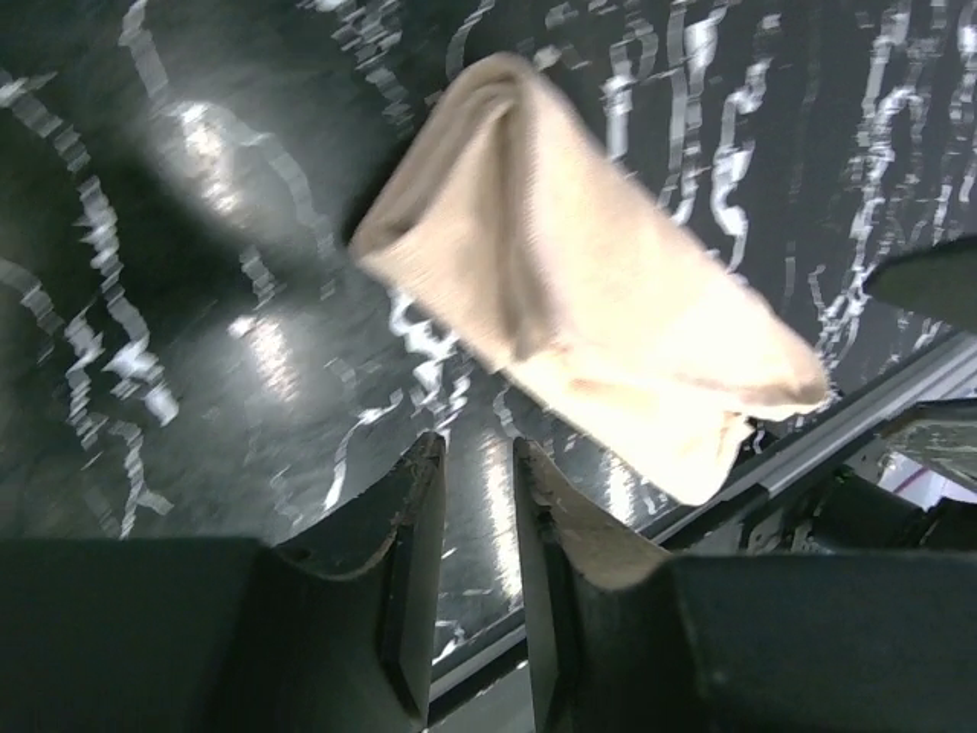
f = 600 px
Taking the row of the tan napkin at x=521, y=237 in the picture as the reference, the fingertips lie below it.
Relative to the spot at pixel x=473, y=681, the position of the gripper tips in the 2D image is higher.
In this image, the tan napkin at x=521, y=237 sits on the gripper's right.
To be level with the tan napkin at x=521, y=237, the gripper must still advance 7.0 cm.
